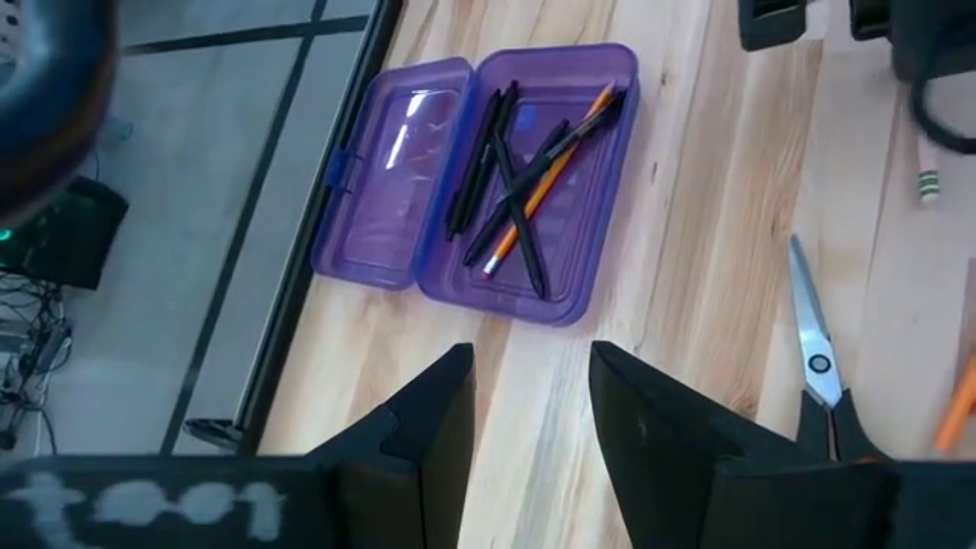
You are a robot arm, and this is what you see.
Question: If air were blown at the scissor blade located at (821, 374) from the outside inward toward the photo's middle, which way would the scissor blade be pushed, left or right?
Options: left | right
Answer: left

Question: If a curtain were drawn across the photo starting from the left edge, would the scissors be hidden before the centre is?
Options: no | yes
Answer: no

